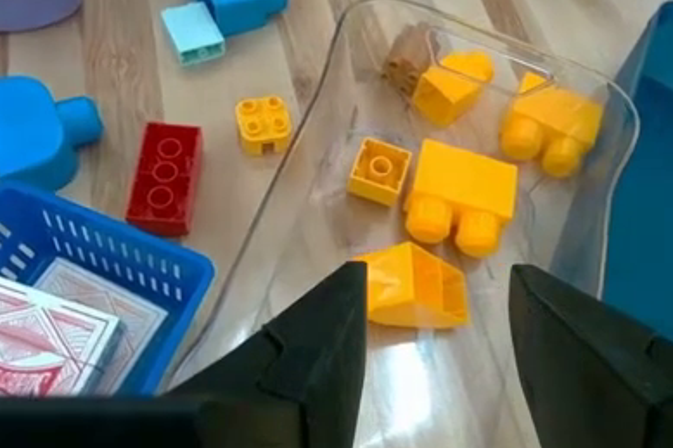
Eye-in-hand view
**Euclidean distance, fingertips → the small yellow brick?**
approx. 27.1 cm

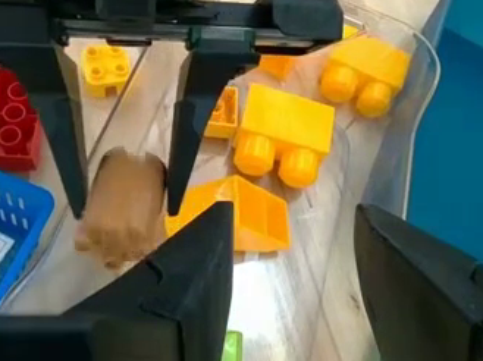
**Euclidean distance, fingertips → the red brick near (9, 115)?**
approx. 25.7 cm

